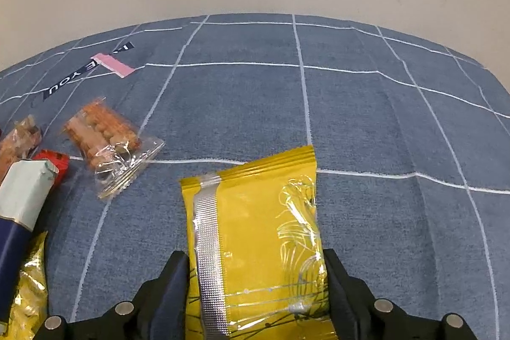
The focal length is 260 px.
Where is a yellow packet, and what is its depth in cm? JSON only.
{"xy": [257, 302], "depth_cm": 9.8}
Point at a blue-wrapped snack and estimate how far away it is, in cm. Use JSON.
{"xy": [32, 189], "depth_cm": 11.5}
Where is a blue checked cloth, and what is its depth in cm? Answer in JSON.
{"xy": [443, 205], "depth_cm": 13.8}
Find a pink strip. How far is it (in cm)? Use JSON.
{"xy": [112, 63], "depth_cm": 25.7}
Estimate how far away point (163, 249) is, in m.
0.130
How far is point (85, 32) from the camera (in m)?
0.343
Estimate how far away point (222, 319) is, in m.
0.098
